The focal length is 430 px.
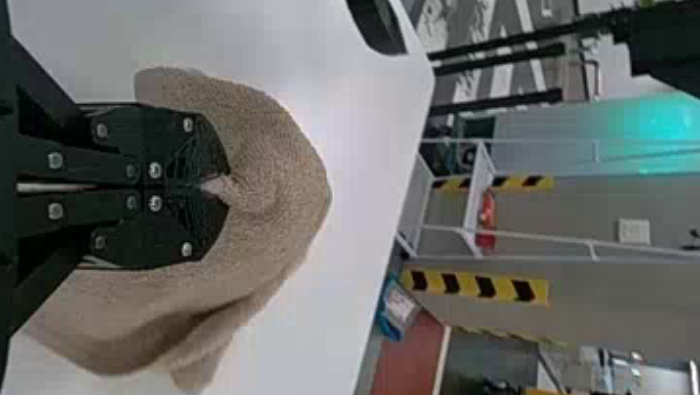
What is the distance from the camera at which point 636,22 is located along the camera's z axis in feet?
5.54

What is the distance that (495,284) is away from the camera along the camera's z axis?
2.13 m

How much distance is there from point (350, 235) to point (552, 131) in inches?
87.78

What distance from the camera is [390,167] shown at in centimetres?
71.0

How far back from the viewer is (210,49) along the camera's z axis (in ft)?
1.39

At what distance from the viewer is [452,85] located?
11.605 feet

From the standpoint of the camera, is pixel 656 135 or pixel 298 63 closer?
pixel 298 63

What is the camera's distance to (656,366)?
10796mm

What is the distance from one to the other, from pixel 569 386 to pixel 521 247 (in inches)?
255.87

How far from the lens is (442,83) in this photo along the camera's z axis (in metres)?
3.37

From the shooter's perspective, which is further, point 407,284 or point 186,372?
point 407,284

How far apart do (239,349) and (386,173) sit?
1.193 ft

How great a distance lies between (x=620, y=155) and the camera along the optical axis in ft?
6.93

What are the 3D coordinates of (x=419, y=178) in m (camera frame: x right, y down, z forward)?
(0.415, -0.111, 2.507)

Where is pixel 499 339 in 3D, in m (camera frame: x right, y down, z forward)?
(1.508, 1.425, 4.228)

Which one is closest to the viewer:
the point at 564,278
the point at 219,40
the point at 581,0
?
the point at 219,40

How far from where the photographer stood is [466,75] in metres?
3.85

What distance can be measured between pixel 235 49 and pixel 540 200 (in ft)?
7.05

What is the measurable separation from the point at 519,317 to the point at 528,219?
0.57m

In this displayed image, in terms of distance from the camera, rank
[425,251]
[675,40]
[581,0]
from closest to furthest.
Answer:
[675,40], [425,251], [581,0]

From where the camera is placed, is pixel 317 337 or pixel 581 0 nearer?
pixel 317 337

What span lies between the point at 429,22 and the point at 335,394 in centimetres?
294.7

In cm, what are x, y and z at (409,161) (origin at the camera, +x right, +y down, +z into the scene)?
(10.9, -6.6, 76.7)
